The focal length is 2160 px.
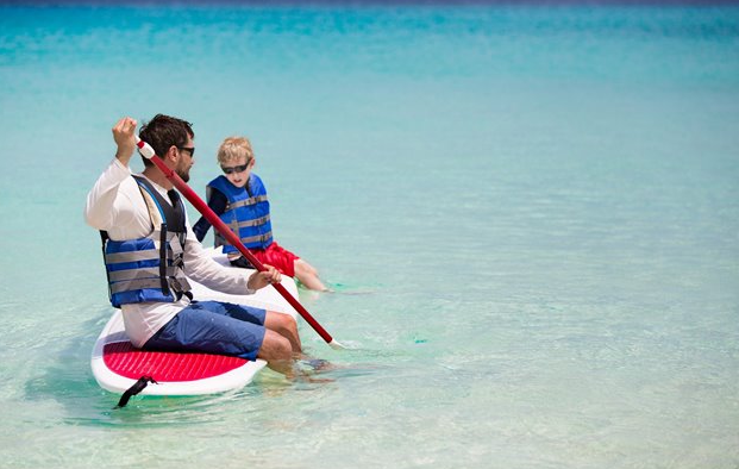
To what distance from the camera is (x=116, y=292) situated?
27.7ft

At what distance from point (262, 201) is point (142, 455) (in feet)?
13.0

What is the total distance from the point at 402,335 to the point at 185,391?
264cm

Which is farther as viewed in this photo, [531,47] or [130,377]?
[531,47]

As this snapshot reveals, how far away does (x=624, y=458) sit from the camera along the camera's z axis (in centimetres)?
808

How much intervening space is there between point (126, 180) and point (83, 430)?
99cm

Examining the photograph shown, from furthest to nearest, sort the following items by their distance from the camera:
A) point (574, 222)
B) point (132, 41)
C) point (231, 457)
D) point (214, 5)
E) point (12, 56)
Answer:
point (214, 5) → point (132, 41) → point (12, 56) → point (574, 222) → point (231, 457)

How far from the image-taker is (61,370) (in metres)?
9.74

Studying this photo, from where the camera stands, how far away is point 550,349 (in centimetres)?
1038

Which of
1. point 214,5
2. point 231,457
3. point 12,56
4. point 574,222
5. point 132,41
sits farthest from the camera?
point 214,5

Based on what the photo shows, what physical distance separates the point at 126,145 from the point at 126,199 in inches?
14.1

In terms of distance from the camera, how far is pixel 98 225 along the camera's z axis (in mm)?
8141

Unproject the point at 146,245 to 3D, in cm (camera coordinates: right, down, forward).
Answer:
(-86, 4, 838)

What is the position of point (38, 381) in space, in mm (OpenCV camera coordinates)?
(-1450, 644, 9485)

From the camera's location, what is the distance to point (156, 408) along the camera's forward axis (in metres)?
8.64

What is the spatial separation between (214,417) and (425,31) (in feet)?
125

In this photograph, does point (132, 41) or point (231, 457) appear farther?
point (132, 41)

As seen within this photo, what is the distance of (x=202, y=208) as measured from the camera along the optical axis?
902 cm

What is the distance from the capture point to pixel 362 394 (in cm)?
921

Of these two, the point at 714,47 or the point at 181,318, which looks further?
the point at 714,47

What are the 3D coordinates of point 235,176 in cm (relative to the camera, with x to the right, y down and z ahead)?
(-72, -31, 1159)

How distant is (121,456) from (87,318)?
340 cm

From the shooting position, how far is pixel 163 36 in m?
42.8
